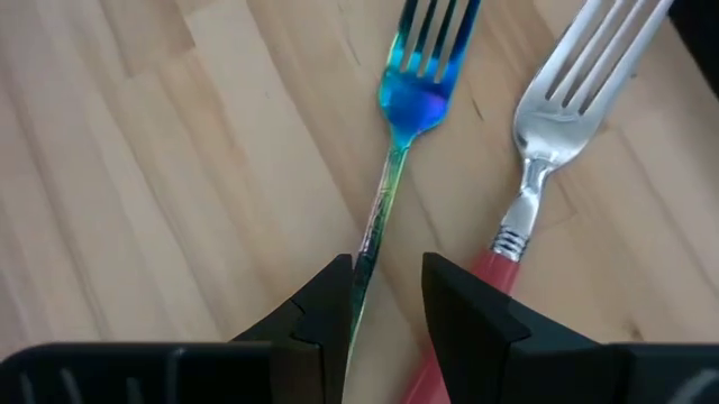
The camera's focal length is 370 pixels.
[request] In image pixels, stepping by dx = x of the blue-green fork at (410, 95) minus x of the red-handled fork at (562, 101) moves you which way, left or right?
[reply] left
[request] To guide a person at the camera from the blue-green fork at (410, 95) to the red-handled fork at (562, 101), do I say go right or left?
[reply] right
